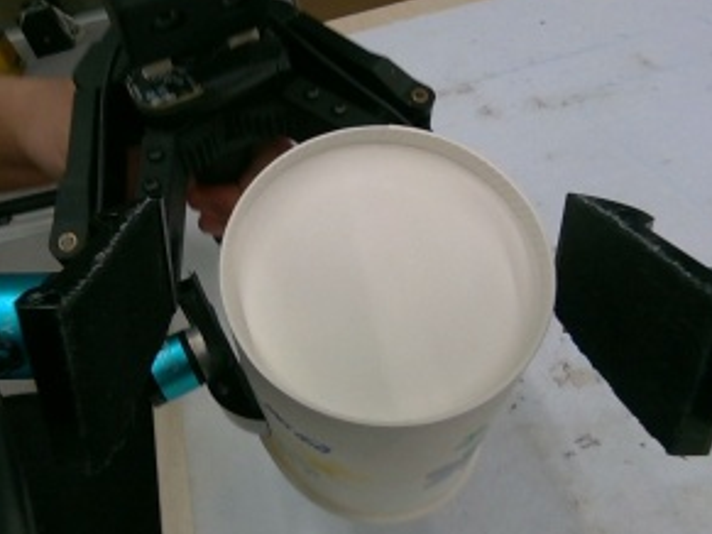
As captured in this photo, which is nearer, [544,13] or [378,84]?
[378,84]

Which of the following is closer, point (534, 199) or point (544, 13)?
point (534, 199)

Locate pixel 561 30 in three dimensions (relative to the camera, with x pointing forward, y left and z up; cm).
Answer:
(46.3, -17.6, 20.3)

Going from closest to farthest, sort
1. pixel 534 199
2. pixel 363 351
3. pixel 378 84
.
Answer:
1. pixel 363 351
2. pixel 378 84
3. pixel 534 199

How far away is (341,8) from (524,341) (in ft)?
6.40

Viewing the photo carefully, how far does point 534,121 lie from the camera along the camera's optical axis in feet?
1.24

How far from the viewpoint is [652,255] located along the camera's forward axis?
0.265 feet

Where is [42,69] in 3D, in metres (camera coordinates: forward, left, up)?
(1.857, 1.150, 0.725)

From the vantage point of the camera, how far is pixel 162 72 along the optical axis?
154 millimetres

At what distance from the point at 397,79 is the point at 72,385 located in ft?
0.44

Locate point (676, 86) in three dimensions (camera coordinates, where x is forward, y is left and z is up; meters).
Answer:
(0.390, -0.228, 0.129)

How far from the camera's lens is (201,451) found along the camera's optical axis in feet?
0.77

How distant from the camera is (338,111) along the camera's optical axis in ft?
0.52

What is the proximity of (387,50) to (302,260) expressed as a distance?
1.402ft

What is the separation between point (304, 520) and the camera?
21.2 cm

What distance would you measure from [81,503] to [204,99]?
27.3cm

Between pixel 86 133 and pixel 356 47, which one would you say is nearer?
pixel 86 133

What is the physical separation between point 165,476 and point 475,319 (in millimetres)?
194

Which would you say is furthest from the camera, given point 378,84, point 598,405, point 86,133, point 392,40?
point 392,40

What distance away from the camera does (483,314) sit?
3.41 inches

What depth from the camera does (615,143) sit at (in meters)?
0.35

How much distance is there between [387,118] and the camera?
6.51 inches
